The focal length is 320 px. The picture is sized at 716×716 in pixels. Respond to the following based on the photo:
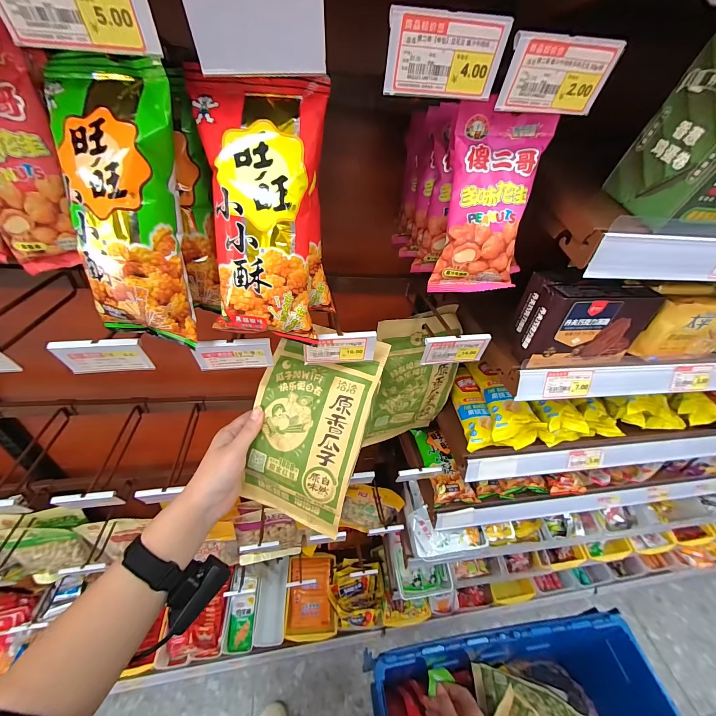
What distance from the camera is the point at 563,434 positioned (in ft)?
1.799

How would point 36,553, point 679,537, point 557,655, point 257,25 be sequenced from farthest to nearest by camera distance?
point 679,537, point 557,655, point 36,553, point 257,25

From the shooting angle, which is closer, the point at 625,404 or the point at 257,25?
the point at 257,25

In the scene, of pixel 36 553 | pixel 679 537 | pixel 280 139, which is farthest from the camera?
pixel 679 537

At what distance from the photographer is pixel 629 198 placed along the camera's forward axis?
31.8cm

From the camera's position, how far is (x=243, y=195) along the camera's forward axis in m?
0.243

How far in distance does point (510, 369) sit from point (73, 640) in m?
0.540

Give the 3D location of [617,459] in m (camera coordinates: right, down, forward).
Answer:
(0.480, 0.188, 0.584)

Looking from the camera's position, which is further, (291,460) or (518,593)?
(518,593)

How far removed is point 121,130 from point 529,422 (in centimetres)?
58.5

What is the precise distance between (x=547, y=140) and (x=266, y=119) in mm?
242

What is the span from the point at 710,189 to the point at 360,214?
44.6 centimetres

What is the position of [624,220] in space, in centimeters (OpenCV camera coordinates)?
(27.3, -14.1, 32.3)

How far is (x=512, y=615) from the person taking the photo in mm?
1245

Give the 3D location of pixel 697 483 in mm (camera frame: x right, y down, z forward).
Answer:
(847, 313, 787)

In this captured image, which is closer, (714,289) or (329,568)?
(714,289)

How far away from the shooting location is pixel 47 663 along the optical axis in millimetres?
280

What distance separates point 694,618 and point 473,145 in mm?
2130

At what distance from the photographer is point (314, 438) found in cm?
38.3

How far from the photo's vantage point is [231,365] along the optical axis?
0.360 meters

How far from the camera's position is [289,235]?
260mm

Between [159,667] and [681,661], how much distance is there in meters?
1.878

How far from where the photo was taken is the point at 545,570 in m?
1.004
